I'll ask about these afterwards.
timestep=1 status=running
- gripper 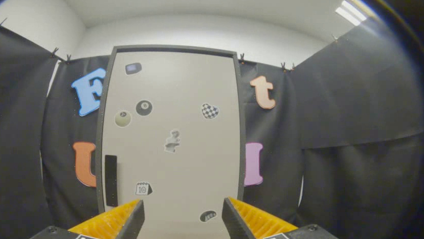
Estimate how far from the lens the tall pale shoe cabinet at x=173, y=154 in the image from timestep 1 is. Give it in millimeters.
About 392 millimeters.
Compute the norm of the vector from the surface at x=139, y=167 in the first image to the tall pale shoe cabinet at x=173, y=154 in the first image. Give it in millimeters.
approx 91 millimeters
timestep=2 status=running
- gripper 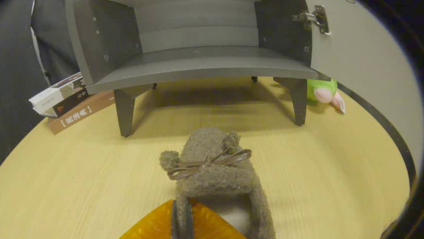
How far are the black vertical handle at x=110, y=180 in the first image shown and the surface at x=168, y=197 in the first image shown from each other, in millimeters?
Somewhere around 152 millimeters.
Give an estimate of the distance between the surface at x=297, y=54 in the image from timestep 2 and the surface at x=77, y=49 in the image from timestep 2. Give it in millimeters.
It comes to 367 millimeters.
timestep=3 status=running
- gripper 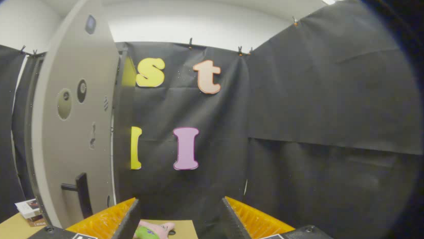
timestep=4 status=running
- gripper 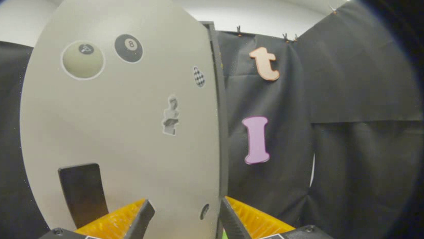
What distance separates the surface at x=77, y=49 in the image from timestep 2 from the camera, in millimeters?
164 millimeters or so.
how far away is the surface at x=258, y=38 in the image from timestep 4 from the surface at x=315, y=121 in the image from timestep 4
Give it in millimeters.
About 773 millimeters.
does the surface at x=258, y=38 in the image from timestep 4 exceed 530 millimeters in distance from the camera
Yes.
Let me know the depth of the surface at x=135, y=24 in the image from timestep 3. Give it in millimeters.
It's about 1248 millimeters away.
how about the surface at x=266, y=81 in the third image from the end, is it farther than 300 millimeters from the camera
Yes.
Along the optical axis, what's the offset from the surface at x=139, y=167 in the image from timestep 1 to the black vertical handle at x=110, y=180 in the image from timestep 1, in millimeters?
Approximately -50 millimeters.
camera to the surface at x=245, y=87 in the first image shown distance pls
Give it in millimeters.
It's 1212 millimeters away.
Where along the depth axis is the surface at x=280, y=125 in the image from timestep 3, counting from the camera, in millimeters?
Depth: 887 millimeters.
